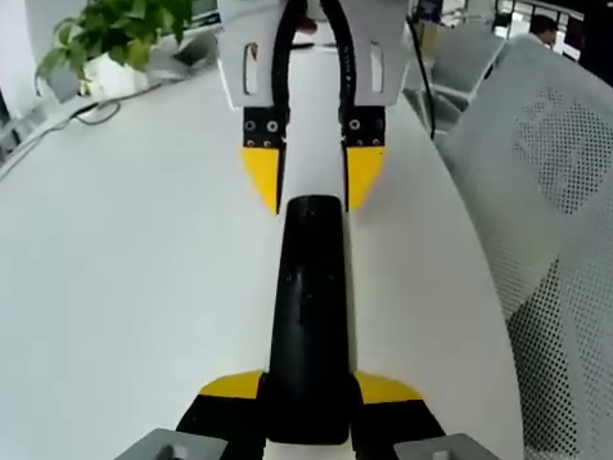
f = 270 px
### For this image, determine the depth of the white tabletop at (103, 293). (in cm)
15.5 centimetres

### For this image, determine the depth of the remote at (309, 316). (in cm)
12.3 centimetres

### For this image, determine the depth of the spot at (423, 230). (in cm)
18.2 centimetres

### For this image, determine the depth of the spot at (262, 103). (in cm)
12.2 centimetres

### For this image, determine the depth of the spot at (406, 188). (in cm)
21.2 centimetres

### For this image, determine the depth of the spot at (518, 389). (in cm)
10.1 centimetres

